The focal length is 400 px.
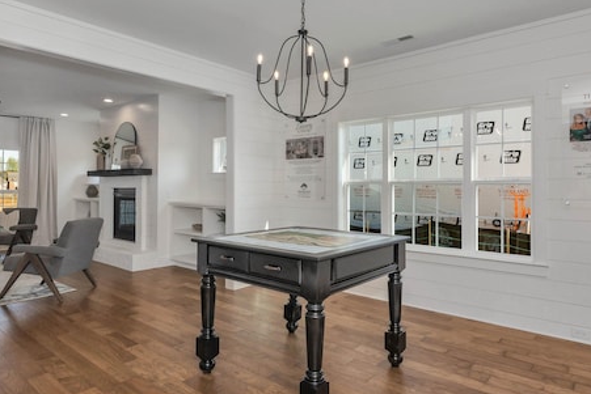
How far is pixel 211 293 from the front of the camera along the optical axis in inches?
109

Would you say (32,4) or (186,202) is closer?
(32,4)

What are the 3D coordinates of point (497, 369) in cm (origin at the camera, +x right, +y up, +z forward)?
(135, -115, 269)

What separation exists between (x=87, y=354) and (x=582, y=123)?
4.12 meters

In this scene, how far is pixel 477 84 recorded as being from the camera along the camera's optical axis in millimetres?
3639

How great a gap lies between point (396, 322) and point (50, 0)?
345cm

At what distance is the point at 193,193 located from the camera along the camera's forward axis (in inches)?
260

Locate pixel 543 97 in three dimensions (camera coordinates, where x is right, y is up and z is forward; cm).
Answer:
(208, 84, 328)

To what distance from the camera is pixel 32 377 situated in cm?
267

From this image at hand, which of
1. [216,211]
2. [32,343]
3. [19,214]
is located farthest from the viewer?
[19,214]

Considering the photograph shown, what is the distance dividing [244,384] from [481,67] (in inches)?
129

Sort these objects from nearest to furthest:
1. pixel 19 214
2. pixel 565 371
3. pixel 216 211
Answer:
pixel 565 371 → pixel 216 211 → pixel 19 214

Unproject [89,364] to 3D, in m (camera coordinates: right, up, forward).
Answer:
(-1.39, -1.13, 2.85)

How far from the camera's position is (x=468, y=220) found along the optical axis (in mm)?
3772

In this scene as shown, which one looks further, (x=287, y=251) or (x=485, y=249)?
(x=485, y=249)

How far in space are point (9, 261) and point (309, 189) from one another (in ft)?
11.2

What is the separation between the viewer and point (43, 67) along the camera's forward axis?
15.7ft

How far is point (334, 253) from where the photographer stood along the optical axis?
7.19 feet

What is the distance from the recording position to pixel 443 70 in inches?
151

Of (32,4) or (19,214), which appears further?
(19,214)

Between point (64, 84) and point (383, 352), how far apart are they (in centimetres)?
526

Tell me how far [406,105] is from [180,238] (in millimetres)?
4054

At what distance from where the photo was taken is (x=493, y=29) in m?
3.45
